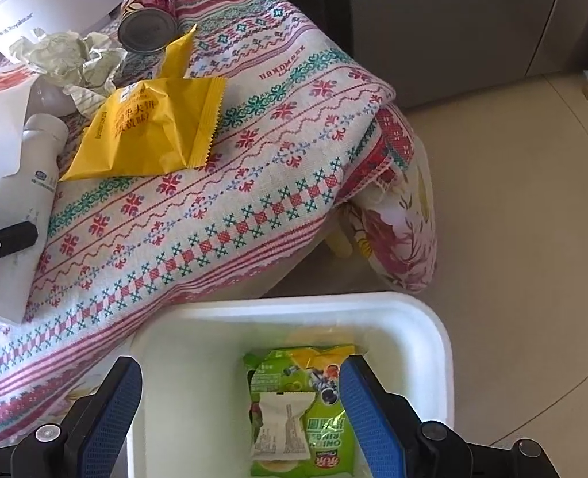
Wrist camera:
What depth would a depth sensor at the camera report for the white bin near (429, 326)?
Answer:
21.5 cm
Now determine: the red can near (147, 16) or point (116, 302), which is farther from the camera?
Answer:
the red can near (147, 16)
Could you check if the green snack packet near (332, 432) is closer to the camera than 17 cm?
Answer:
no
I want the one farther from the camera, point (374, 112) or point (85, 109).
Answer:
point (85, 109)
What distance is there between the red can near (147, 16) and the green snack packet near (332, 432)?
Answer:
48.3 cm
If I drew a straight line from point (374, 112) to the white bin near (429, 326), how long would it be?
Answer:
13.6 cm
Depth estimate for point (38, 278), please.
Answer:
20.5 cm
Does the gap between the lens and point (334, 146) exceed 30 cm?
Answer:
no
